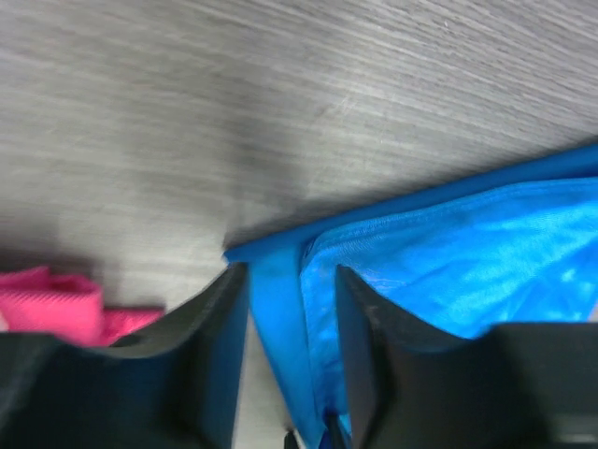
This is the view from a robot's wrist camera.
1. Find the distance between the spot at (x=77, y=187) and the camera. Answer in a sentence.
Measured from the camera, the spot at (x=77, y=187) is 5.4 in away.
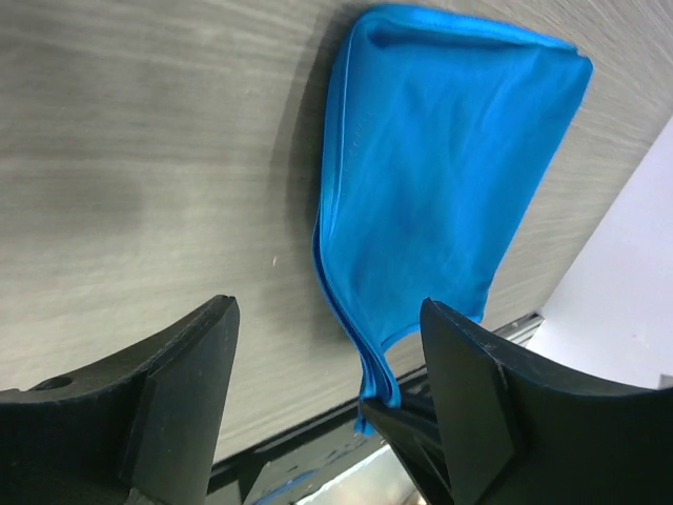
2. Find the distance between the spot at (x=429, y=233) and the camera. Answer in a sentence.
Measured from the camera, the spot at (x=429, y=233) is 11.7 in away.
